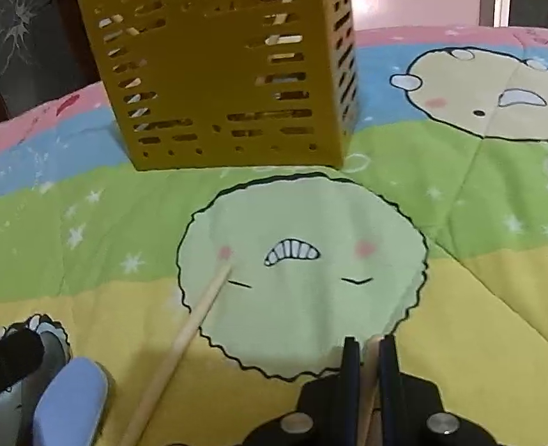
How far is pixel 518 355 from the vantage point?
0.11m

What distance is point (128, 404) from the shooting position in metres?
0.14

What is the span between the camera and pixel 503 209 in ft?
0.52

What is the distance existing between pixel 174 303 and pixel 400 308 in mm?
97

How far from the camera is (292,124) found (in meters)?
0.21

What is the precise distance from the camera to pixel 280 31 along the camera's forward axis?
0.18 m

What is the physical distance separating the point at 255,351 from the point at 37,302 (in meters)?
0.15

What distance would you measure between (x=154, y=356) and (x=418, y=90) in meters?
0.24

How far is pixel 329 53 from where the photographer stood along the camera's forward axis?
0.18 metres

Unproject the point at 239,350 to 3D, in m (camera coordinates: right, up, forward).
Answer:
(-0.015, -0.048, 0.145)

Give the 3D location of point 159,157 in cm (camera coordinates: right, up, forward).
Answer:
(-7.9, 4.4, 25.8)

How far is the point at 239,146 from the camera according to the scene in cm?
23.4

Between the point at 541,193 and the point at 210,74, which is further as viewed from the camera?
the point at 210,74

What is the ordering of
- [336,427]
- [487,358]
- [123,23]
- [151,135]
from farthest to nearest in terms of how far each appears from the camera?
[151,135], [123,23], [487,358], [336,427]

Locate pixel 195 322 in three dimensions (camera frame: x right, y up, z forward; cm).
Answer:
(-3.4, -4.1, 15.9)

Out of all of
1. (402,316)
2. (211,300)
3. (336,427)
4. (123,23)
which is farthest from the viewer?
(123,23)

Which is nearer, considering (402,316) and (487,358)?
(487,358)

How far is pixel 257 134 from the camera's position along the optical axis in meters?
0.22

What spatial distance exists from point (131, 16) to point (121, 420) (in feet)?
0.66

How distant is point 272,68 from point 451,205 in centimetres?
11.3

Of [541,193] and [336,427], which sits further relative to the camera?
[541,193]

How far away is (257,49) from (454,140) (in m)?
0.12

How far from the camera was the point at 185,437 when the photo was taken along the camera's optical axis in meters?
0.12
